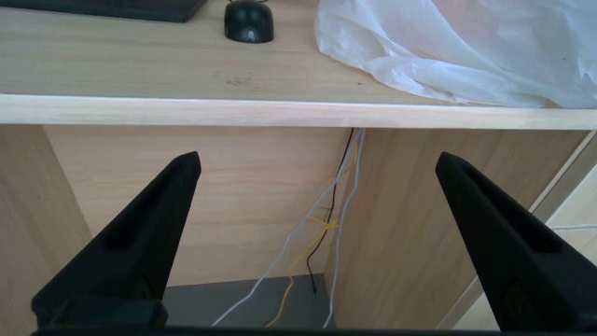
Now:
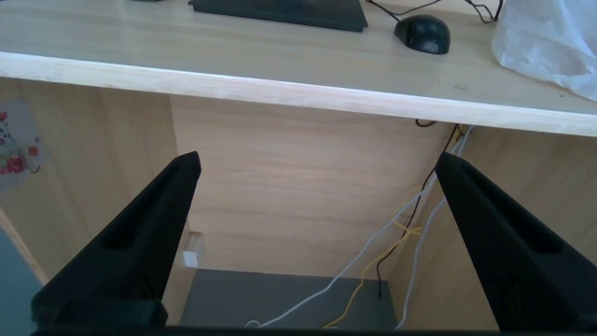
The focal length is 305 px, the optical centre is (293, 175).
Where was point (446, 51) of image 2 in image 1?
[269, 39]
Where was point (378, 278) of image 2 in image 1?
[309, 273]
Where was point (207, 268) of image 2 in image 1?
hidden
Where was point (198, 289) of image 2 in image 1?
hidden
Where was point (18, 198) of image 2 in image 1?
out of view
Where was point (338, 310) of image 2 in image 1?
[272, 311]
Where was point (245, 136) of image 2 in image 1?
[136, 144]
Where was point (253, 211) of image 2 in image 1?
hidden
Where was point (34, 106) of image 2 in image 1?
out of view
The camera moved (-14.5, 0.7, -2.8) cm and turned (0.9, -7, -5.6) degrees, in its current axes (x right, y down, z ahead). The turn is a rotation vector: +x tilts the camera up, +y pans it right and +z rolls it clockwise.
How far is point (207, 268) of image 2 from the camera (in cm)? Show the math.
In image 1: hidden, so can't triangulate
Depth by eye ~ 112.6 cm
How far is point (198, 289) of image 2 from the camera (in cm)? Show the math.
In image 1: hidden, so can't triangulate
Depth by eye ~ 107.2 cm
